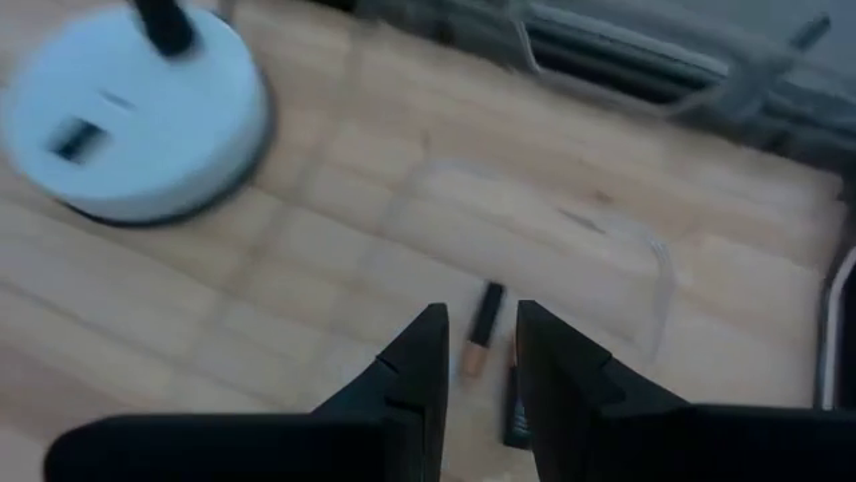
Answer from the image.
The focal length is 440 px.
**Question:** What distance lies between the tray at column 562, row 269 and the tips of the gripper? Answer in centimeters.
**Answer:** The gap is 12.1cm.

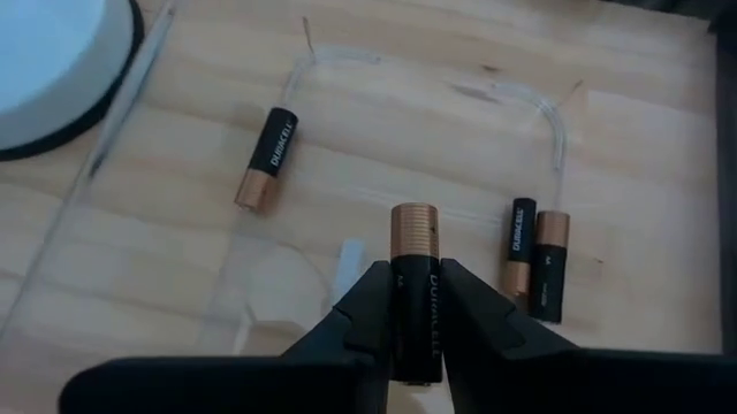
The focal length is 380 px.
**Question:** What distance lies between the black-and-copper battery at column 413, row 230 and the tips of the gripper? Answer in centimeters.
**Answer:** The gap is 1.4cm.

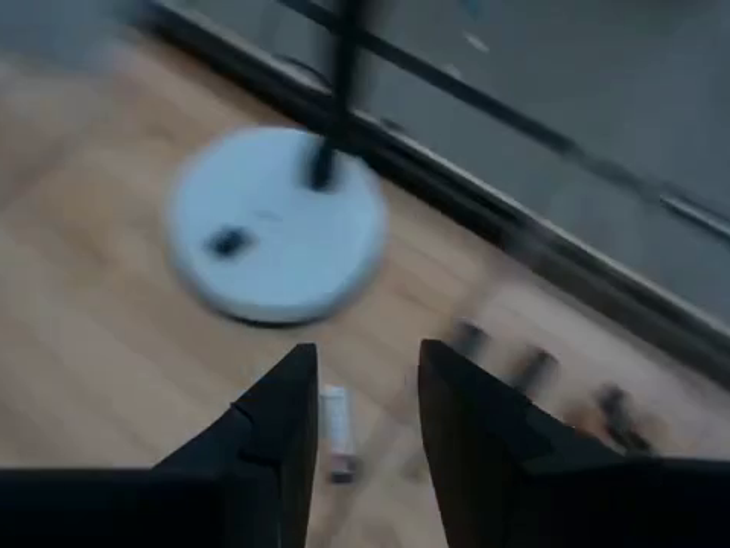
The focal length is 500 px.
**Question:** What distance lies between the stray battery at column 338, row 430 and the tips of the gripper? Answer in centimeters.
**Answer:** The gap is 16.7cm.

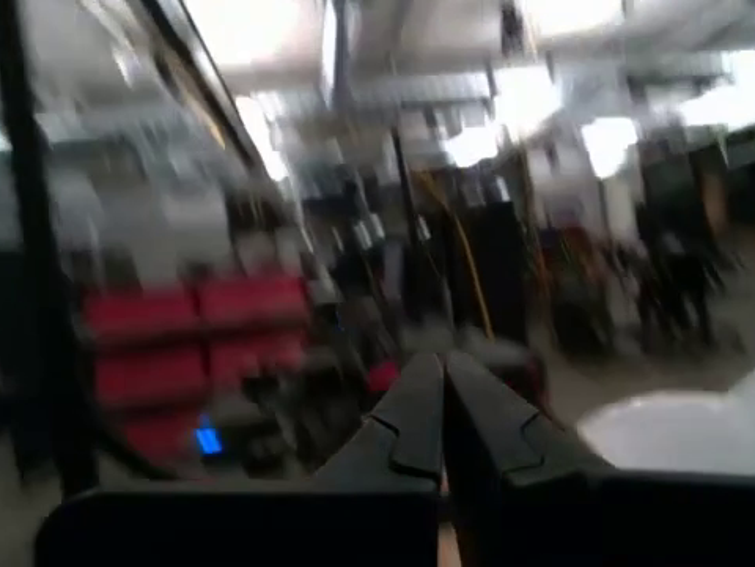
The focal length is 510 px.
**Question:** What distance lies between the white lamp at column 754, row 413 and the tips of the gripper? Answer in centimeters.
**Answer:** The gap is 24.7cm.

